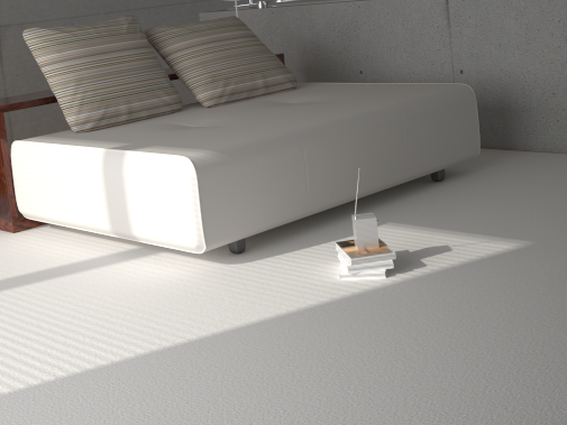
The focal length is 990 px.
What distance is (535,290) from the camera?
3.80 m

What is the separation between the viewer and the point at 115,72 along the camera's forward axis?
218 inches

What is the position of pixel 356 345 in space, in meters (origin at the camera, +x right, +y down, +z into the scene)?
(0.24, 0.44, 3.43)

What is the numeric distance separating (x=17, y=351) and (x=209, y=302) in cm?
78

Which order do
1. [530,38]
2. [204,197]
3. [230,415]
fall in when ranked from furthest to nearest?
1. [530,38]
2. [204,197]
3. [230,415]

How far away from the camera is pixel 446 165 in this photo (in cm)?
559

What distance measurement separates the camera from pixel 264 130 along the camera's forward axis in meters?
4.82

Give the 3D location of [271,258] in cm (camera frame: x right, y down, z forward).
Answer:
(-6, 20, 453)

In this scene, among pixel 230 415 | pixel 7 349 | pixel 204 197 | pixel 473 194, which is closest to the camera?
pixel 230 415

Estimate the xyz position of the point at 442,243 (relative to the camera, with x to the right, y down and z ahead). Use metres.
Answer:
(0.70, 0.13, 4.50)

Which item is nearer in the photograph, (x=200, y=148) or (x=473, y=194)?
(x=200, y=148)

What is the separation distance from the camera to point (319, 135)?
191 inches

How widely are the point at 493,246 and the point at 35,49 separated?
2747 millimetres

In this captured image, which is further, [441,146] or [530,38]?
[530,38]

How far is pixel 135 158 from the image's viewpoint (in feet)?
15.0

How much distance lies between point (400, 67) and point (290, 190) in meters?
2.43

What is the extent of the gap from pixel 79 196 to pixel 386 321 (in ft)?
6.52

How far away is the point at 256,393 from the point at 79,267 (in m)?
1.81

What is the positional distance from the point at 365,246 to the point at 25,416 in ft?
5.37

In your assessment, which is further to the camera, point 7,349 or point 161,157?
point 161,157

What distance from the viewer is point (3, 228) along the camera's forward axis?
219 inches

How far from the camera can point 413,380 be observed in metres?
3.12

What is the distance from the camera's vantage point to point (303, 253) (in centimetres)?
456
